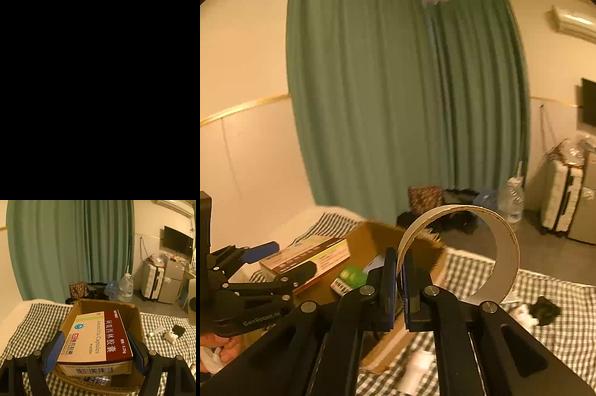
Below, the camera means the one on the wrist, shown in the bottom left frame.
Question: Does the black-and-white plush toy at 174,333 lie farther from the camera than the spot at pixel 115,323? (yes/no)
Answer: Yes

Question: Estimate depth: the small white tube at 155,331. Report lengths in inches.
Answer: Around 15.2 in.

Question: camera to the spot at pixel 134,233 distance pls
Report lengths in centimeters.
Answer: 146.5 cm, roughly.

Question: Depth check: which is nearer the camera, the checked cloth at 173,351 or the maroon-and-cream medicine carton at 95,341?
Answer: It looks like the maroon-and-cream medicine carton is nearer.

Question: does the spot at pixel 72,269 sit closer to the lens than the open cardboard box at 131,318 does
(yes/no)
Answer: No

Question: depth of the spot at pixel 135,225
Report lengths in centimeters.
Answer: The depth is 138.0 cm.

